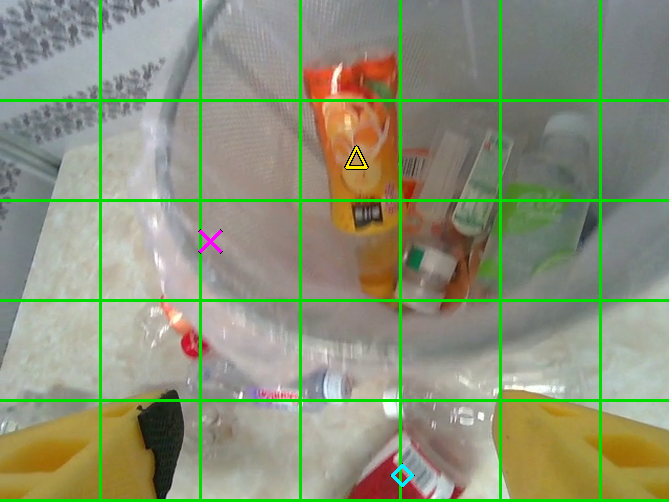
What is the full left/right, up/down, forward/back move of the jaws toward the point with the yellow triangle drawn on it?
1.5 centimeters right, then 0.8 centimeters up, then 22.2 centimeters forward
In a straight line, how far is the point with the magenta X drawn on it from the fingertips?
11.5 centimeters
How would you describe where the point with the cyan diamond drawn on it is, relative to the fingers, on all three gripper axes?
5.2 centimeters right, then 21.7 centimeters down, then 14.0 centimeters forward
